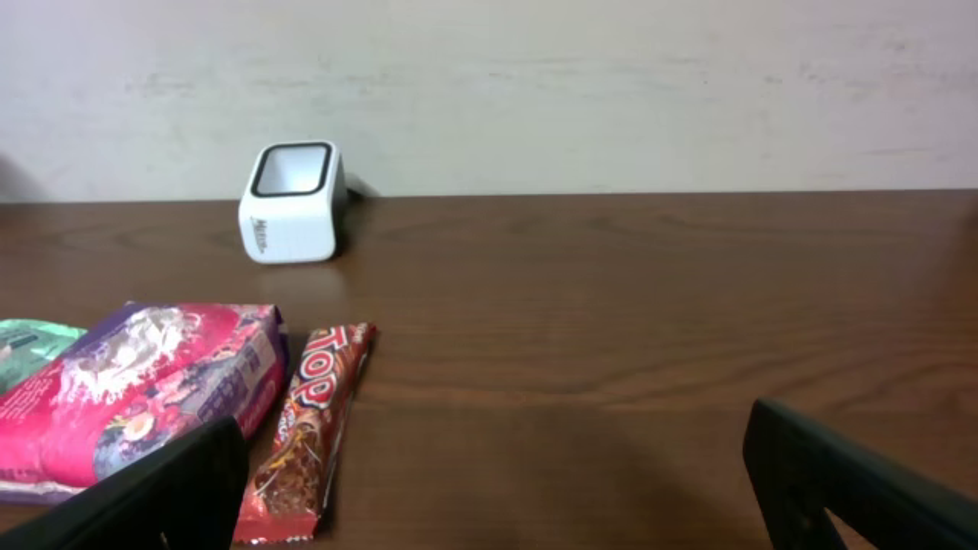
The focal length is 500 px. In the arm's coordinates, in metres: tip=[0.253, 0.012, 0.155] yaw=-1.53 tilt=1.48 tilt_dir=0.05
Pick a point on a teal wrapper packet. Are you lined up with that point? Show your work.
Teal wrapper packet: pixel (35, 341)
Going straight down, the gripper lands: below the picture
Offset right in the picture ≈ -0.310 m
Offset up in the picture ≈ 0.196 m
Picture right, in the arm's axes = (cos(yaw), sin(yaw)) = (cos(-1.53), sin(-1.53)) = (0.041, -0.999)
Picture up, in the arm's axes = (-sin(yaw), cos(yaw)) = (0.999, 0.041)
Move = offset right × picture right + offset up × picture up = -0.310 × (0.041, -0.999) + 0.196 × (0.999, 0.041) = (0.183, 0.318) m
Target = tip + move = (0.253, 0.012) + (0.183, 0.318) = (0.436, 0.330) m
Distance to move = √(0.183² + 0.318²) = 0.367 m
Lined up (within 0.02 m)? 0.367 ≥ 0.02, so no
